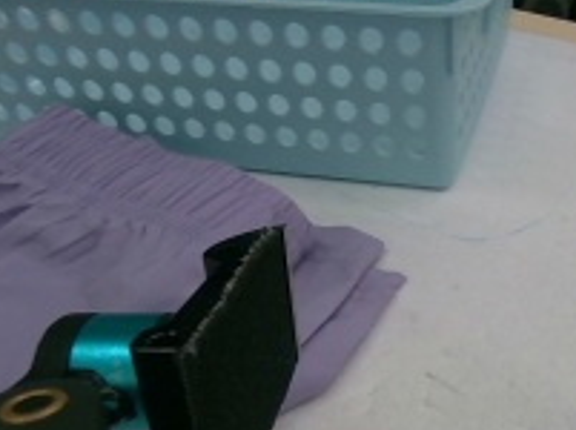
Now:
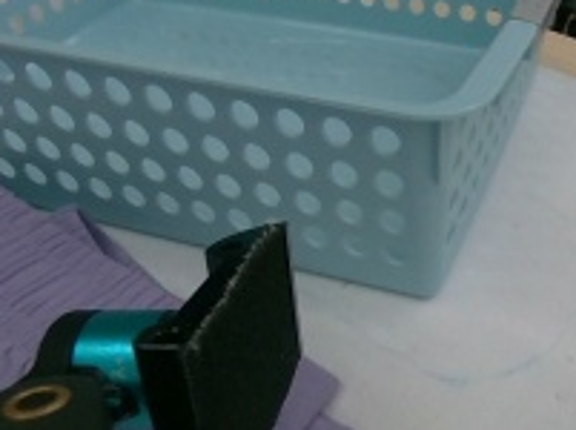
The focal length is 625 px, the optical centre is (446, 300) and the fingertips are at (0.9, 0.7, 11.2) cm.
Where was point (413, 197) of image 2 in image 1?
[432, 89]
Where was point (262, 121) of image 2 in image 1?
[311, 39]
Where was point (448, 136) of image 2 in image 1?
[458, 32]
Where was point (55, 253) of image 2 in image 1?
[147, 160]
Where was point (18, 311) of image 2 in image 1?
[126, 200]
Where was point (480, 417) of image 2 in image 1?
[499, 259]
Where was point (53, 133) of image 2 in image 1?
[126, 76]
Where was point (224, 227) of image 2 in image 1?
[272, 148]
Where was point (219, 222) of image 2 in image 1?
[268, 142]
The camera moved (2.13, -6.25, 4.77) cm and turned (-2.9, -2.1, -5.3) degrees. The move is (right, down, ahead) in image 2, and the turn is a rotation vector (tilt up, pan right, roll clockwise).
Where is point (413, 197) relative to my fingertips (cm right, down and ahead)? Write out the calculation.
Same point in image 1: (432, 89)
Lens distortion: small
Without the rotation = (432, 89) rotated by (2.9, 2.1, 5.3) degrees = (476, 54)
Disparity in y = 54 − 197 = -143 px
Pixels from centre = 54 − 300 = -246 px
Depth = (focal length × move down − pixels from centre × move ahead) ÷ disparity = (625 × (-6.25) − (-246) × 4.77) ÷ (-143) = (-3906.25 − (-1173.42)) ÷ (-143) = -2732.83 ÷ (-143) = 19.1 cm
Right of the camera = (x − centre x) × depth ÷ focal length = (413 − 446) × 19.1 ÷ 625 = -1.0 cm
Down from the camera = (y − centre y) × depth ÷ focal length = (197 − 300) × 19.1 ÷ 625 = -3.1 cm
Offset = (right, down, depth) − fingertips = (-1.0, -3.1, 19.1) − (0.9, 0.7, 11.2) = (-1.9, -3.8, 7.9) cm
Between the fingers? no
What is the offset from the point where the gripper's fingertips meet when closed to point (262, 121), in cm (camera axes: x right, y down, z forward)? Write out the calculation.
Same point in image 1: (311, 39)
Lens distortion: small
Without the rotation = (311, 39) rotated by (2.9, 2.1, 5.3) degrees = (358, -8)
Disparity in y = -8 − 121 = -129 px
Pixels from centre = -8 − 300 = -308 px
Depth = (focal length × move down − pixels from centre × move ahead) ÷ disparity = (625 × (-6.25) − (-308) × 4.77) ÷ (-129) = (-3906.25 − (-1469.16)) ÷ (-129) = -2437.09 ÷ (-129) = 18.9 cm
Right of the camera = (x − centre x) × depth ÷ focal length = (262 − 446) × 18.9 ÷ 625 = -5.6 cm
Down from the camera = (y − centre y) × depth ÷ focal length = (121 − 300) × 18.9 ÷ 625 = -5.4 cm
Offset = (right, down, depth) − fingertips = (-5.6, -5.4, 18.9) − (0.9, 0.7, 11.2) = (-6.5, -6.1, 7.7) cm
Between the fingers? no
